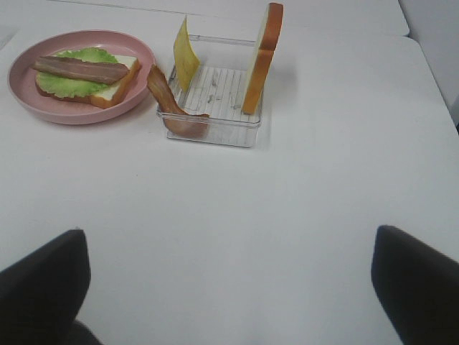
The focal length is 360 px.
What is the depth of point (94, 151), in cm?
46.5
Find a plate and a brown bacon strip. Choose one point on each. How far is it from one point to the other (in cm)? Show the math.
Plate: pixel (50, 109), depth ≈ 49.9 cm
Brown bacon strip: pixel (69, 67), depth ≈ 52.2 cm
Gap across the image ≈ 6.5 cm
Depth gap = 52.2 - 49.9 = 2.3 cm
Distance = √(gap across the image² + depth gap²) = √(6.5² + 2.3²) = 6.9 cm
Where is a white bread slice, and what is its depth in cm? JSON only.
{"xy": [270, 29], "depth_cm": 42.0}
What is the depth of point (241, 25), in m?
0.68
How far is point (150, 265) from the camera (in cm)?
36.8
